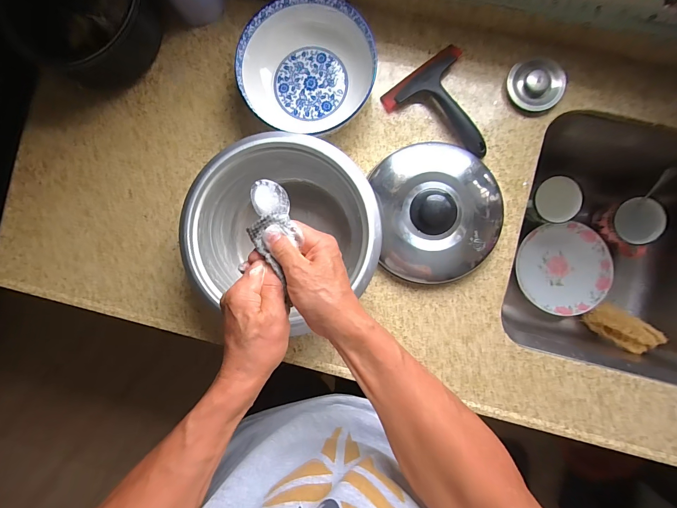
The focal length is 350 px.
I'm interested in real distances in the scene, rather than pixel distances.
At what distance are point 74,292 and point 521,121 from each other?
0.779 metres

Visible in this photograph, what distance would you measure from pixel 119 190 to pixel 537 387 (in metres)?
0.739

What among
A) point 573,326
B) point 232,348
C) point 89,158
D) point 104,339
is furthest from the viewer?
point 104,339

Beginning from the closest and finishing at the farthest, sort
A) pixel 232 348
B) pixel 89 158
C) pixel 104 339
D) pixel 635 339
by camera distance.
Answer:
pixel 232 348, pixel 89 158, pixel 635 339, pixel 104 339

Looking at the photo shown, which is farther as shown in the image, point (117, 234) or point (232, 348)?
point (117, 234)

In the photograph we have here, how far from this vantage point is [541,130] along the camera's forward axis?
0.541 metres

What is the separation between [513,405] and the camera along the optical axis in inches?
21.05

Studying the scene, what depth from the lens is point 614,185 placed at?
27.13 inches

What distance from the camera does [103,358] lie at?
1.453m

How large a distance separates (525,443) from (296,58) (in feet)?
4.774

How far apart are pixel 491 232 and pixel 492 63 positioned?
26.6 centimetres

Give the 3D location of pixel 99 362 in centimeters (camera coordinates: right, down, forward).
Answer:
(-99.6, 45.3, 145.2)

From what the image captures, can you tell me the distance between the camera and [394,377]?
12.49 inches

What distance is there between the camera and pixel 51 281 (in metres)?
0.582

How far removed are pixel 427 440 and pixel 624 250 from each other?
655 mm

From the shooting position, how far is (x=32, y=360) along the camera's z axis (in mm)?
1388

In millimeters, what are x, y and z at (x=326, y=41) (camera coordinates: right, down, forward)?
(-18, -313, 513)

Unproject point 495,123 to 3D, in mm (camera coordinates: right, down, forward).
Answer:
(247, -204, 545)

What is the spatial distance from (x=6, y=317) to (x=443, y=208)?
170.0 centimetres

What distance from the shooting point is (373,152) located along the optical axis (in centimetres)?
55.5

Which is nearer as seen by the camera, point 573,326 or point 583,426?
point 583,426

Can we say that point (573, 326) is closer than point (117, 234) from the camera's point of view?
No

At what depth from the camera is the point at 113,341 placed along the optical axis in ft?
4.761
